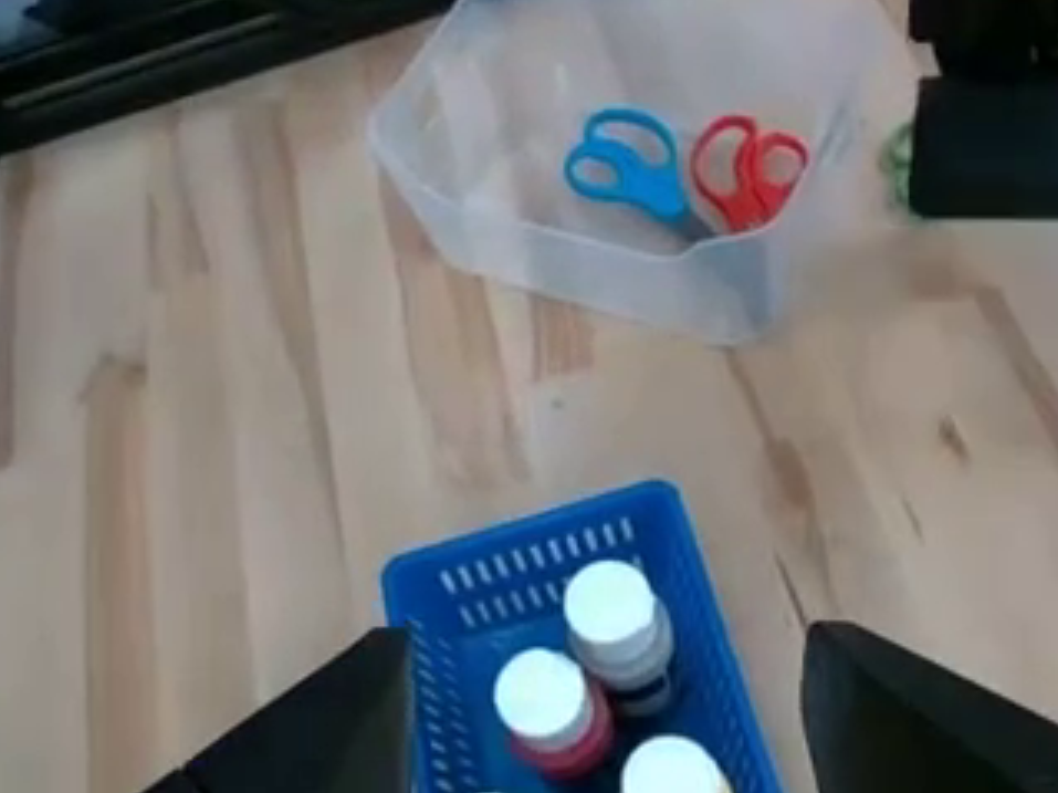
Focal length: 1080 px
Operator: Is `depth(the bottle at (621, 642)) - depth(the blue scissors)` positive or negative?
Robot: Negative
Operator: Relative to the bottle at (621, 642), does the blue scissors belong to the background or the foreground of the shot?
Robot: The background
